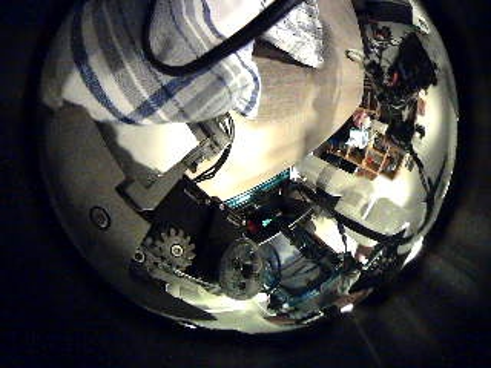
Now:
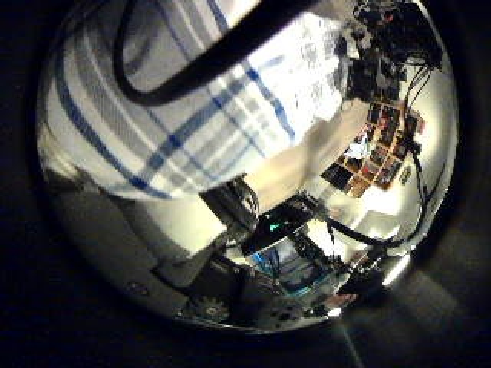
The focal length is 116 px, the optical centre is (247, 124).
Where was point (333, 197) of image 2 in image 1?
[335, 177]
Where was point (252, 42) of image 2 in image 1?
out of view
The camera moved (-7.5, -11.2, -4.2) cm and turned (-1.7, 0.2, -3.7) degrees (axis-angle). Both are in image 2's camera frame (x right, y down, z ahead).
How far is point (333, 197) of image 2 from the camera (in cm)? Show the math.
Same point in image 1: (335, 177)
Lens distortion: too large to triangulate
Depth ≈ 34.6 cm
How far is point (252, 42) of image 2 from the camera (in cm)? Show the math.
Same point in image 1: out of view, so can't triangulate
Depth ≈ 12.3 cm
